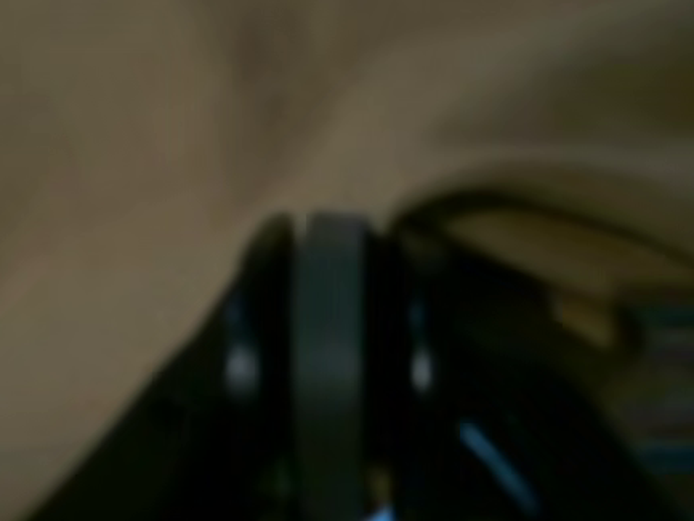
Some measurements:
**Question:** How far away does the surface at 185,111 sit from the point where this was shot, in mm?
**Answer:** roughly 190 millimeters

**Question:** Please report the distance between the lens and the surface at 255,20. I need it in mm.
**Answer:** roughly 191 millimeters

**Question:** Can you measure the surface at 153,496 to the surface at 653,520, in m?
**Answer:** roughly 0.039 meters

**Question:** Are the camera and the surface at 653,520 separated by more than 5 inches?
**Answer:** nope

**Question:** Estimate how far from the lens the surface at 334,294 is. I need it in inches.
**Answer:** roughly 3.6 inches

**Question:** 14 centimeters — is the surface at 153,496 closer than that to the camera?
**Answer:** yep

